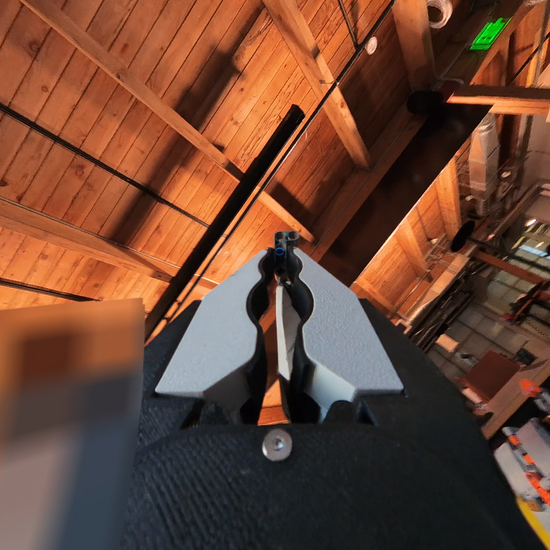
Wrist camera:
In terms of depth, which comes first from the camera: the spot at pixel [21, 208] or the spot at pixel [343, 281]? -> The spot at pixel [21, 208]
Please tell me the depth of the spot at pixel [349, 164] as seen from the camera. -> 3.42 m
So how far away from us is the spot at pixel [35, 245] in this picture? -> 2.08 m
Estimate how far the spot at pixel [35, 245] lies from the spot at pixel [7, 122] in the physical scene. -> 0.88 m
